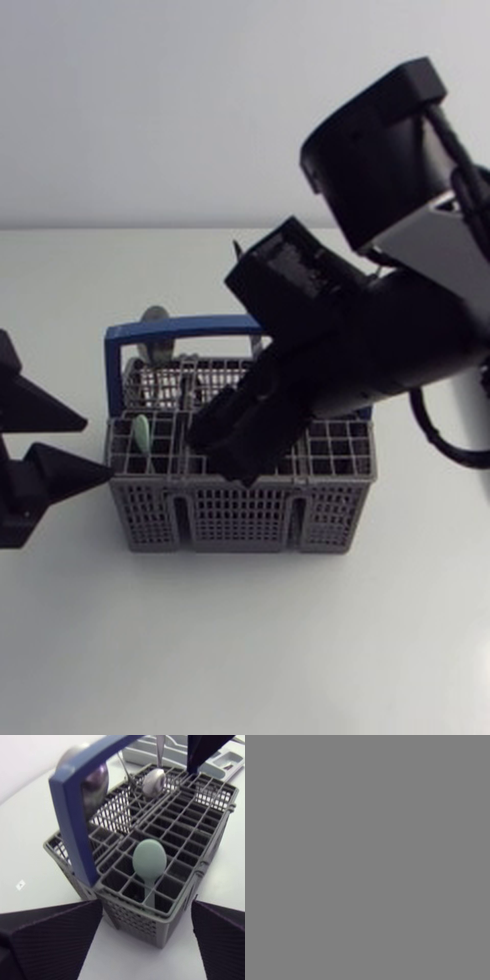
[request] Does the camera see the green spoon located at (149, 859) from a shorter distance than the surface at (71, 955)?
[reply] no
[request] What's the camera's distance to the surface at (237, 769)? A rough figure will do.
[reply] 18 in
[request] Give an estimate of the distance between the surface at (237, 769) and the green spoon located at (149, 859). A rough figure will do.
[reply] 21 in
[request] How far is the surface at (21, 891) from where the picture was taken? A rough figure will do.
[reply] 12 in
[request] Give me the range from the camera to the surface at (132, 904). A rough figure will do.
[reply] 5 in
